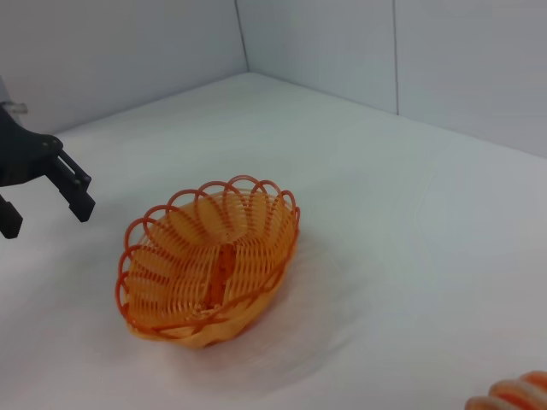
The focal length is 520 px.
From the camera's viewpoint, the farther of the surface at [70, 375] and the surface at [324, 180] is the surface at [324, 180].
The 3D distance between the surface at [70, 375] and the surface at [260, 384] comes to 13 centimetres.
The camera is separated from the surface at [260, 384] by 32 centimetres.
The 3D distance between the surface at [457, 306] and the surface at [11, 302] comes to 36 centimetres.
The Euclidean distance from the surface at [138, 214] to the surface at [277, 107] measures 31 centimetres.
